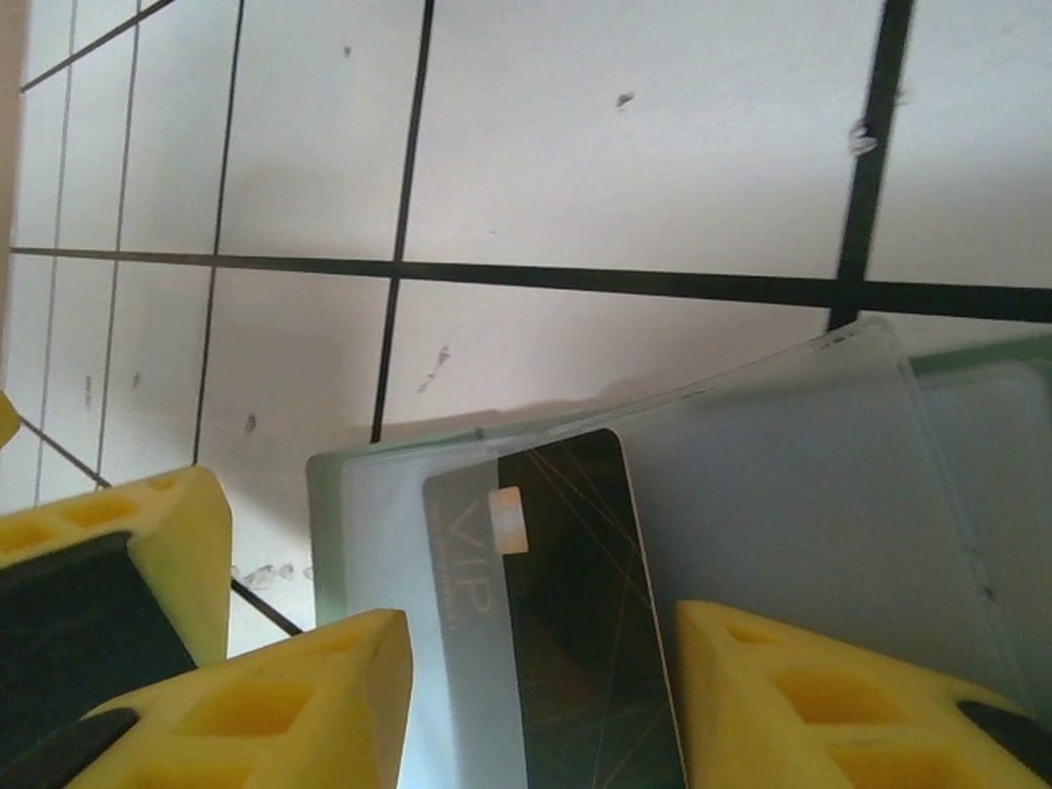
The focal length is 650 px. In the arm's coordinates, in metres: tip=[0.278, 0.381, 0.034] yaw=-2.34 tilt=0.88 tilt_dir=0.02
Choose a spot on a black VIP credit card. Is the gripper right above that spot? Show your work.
Black VIP credit card: at (535, 535)
Spot straight below the gripper: (578, 628)
Error right in the image ≈ -0.008 m
Error up in the image ≈ 0.014 m
Image right, in the arm's axes = (cos(yaw), sin(yaw)) = (cos(-2.34), sin(-2.34)) = (-0.696, -0.718)
Image up, in the arm's axes = (-sin(yaw), cos(yaw)) = (0.718, -0.696)
Move = error right · image right + error up · image up = -0.008 · (-0.696, -0.718) + 0.014 · (0.718, -0.696) = (0.016, -0.004) m
Target = tip + move = (0.278, 0.381) + (0.016, -0.004) = (0.294, 0.377) m
Length of the move = √(0.016² + (-0.004)²) = 0.016 m
Lined up (within 0.02 m)? 0.016 < 0.02, so yes
